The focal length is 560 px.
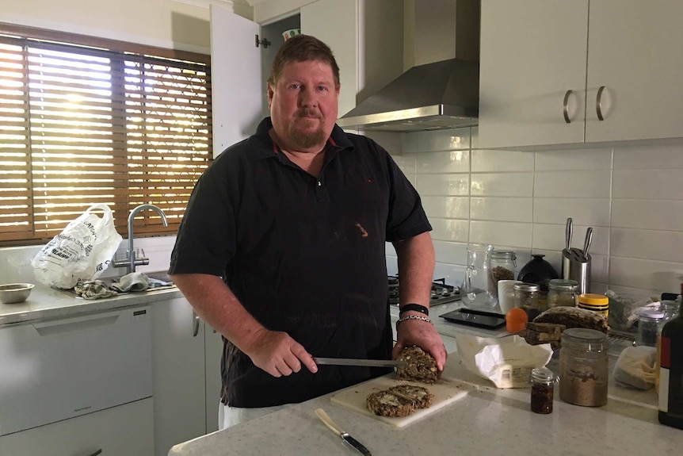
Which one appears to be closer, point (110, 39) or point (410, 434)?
point (410, 434)

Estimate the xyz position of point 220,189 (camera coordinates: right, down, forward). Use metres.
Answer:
(-0.29, -0.09, 1.34)

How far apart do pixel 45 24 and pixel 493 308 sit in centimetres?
240

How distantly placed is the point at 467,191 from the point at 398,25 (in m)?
0.85

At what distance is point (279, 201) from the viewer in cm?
137

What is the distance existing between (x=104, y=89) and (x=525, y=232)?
2153 millimetres

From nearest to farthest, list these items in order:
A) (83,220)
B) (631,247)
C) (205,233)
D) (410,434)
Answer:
(410,434), (205,233), (631,247), (83,220)

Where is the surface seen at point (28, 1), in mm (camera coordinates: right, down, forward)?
(-1441, -1041, 2572)

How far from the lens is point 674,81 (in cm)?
159

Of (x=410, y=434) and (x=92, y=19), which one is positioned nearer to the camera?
(x=410, y=434)

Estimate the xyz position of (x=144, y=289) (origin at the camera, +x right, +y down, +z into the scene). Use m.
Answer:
(-0.89, 0.28, 2.52)

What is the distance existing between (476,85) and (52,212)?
6.72ft

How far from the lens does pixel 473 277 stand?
7.91 feet

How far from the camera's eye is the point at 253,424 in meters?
1.03

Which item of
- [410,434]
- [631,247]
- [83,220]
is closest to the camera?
[410,434]

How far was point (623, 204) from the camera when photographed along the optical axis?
203 cm

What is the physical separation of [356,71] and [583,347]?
5.68 feet

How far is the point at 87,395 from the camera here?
2.26 meters

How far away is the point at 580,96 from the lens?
1790mm

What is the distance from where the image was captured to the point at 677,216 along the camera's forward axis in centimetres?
191

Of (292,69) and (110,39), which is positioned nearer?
(292,69)

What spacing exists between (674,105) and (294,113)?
1.08 metres

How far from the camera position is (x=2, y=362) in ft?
6.78
